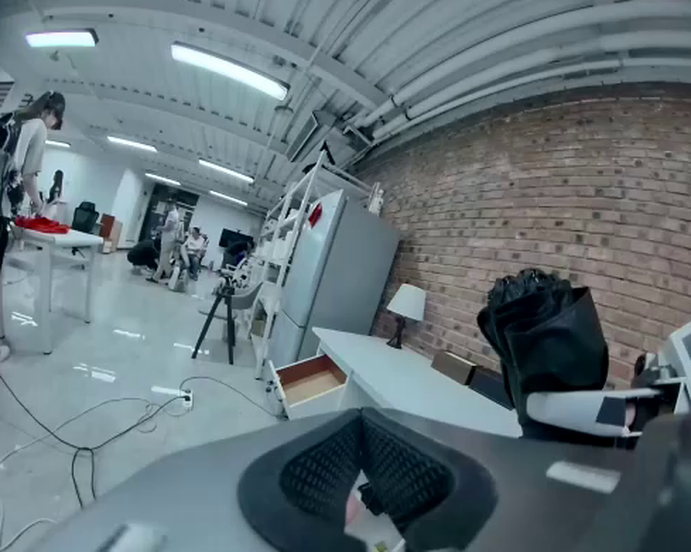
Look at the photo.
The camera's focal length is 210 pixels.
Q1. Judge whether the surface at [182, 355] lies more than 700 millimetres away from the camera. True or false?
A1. true

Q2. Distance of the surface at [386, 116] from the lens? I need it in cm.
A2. Estimated at 190.9 centimetres.

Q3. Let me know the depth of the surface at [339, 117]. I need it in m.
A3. The camera is 2.356 metres from the surface at [339, 117].

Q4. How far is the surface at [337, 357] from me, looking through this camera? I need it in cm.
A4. 88.9 centimetres, roughly.

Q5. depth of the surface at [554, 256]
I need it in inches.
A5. Roughly 27.8 inches from the viewpoint.

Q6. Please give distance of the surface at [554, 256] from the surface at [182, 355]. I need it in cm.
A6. About 266.0 centimetres apart.

